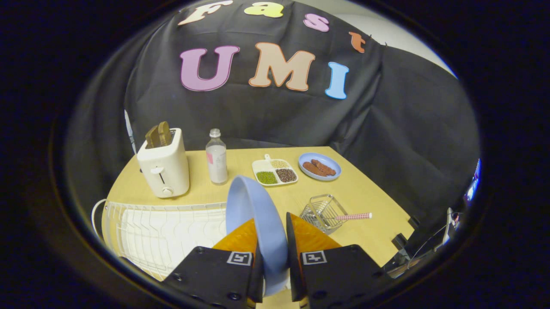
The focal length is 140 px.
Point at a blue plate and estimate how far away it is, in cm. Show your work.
Pixel: (308, 156)
Endpoints: (298, 159), (340, 174)
Size in the image = sqrt((340 - 298)**2 + (174 - 159)**2) = 45 px
Physical size ~ 20.5 cm
Depth = focal length * physical size / size in the image = 140 * 20.5 / 45 = 63.8 cm
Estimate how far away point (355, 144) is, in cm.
106.8
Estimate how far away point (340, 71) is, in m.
0.667
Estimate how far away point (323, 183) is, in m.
0.535
